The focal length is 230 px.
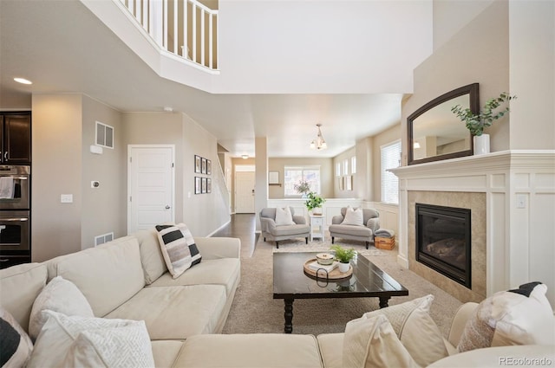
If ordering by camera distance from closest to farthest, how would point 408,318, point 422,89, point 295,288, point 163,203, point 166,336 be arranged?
point 408,318 → point 166,336 → point 295,288 → point 422,89 → point 163,203

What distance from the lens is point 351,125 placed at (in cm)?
521

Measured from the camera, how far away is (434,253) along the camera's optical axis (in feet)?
10.00

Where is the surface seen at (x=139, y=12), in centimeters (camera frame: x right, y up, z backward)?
(-155, 193, -261)

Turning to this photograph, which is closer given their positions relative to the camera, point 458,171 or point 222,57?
point 458,171

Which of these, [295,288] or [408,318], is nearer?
[408,318]

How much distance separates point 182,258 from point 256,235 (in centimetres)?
394

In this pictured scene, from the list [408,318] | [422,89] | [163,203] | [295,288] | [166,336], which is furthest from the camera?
[163,203]

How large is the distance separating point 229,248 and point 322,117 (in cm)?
318

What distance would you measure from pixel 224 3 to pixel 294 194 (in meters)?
7.98

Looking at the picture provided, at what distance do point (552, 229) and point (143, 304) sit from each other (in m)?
3.44

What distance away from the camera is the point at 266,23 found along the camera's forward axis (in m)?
3.39

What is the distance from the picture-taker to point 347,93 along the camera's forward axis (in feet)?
11.3

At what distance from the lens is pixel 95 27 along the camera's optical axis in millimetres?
2049

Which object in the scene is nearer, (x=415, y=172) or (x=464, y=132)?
(x=464, y=132)

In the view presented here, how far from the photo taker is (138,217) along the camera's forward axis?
4.26m

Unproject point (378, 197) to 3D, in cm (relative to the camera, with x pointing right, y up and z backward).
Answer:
(268, -37, -616)

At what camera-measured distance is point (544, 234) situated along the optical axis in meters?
2.06

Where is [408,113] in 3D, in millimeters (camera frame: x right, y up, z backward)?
(2014, 1084, -3590)

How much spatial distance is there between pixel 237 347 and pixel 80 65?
10.8 ft

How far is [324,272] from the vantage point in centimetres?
227

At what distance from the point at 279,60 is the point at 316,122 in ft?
6.13

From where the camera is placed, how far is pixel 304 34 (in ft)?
11.1
